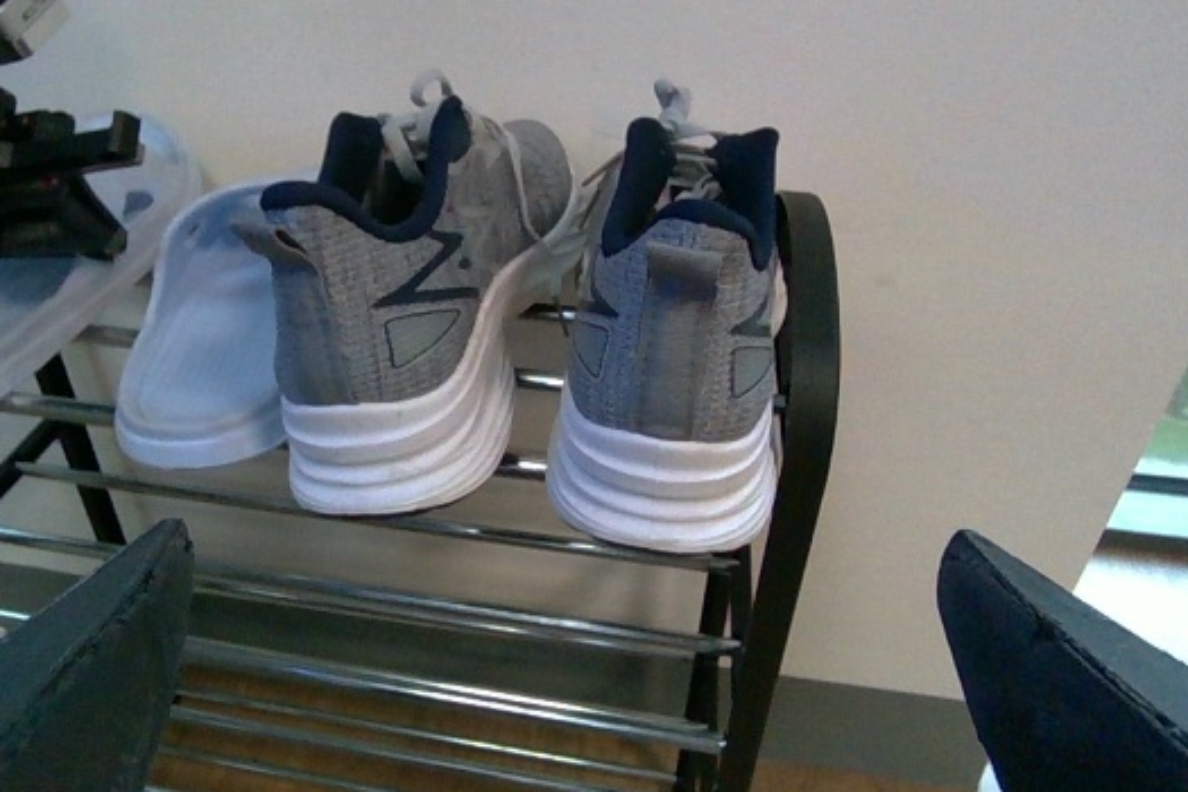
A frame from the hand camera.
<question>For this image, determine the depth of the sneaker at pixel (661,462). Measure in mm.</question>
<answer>That's 308 mm.</answer>
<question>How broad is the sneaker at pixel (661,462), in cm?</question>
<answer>Best guess: 6.7 cm.</answer>
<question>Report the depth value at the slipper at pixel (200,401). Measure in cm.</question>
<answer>The camera is 39.9 cm from the slipper at pixel (200,401).</answer>
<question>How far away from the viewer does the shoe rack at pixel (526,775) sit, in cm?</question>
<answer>Its depth is about 78.7 cm.</answer>
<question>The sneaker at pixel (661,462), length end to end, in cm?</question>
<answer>16.5 cm, roughly.</answer>
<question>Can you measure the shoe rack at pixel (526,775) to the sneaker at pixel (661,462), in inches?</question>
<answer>Looks like 23.0 in.</answer>
